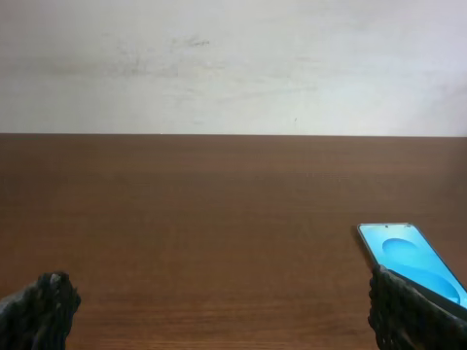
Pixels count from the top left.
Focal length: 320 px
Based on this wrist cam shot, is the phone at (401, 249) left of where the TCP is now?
No.

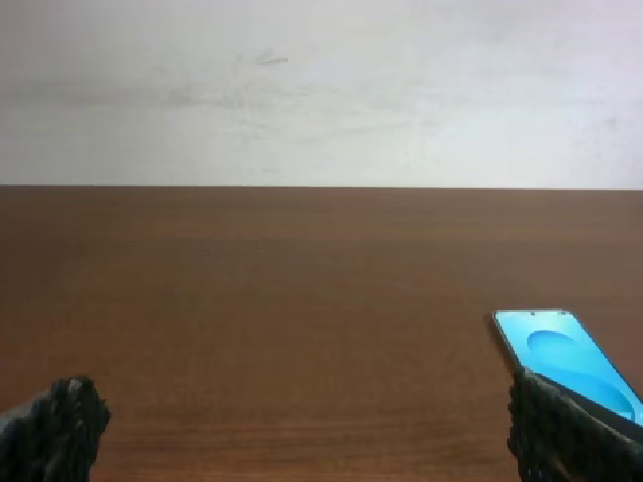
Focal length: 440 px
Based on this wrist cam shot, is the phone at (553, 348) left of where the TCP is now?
No.

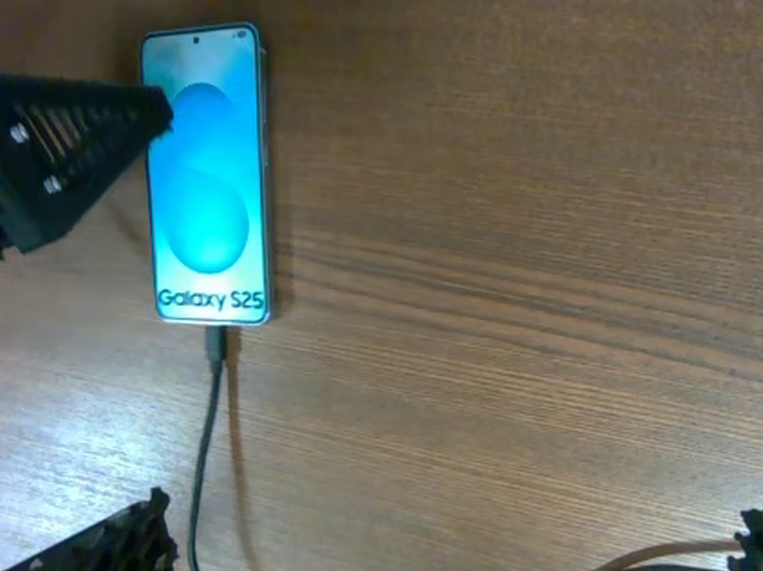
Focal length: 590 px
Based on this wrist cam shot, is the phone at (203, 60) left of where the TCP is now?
Yes.

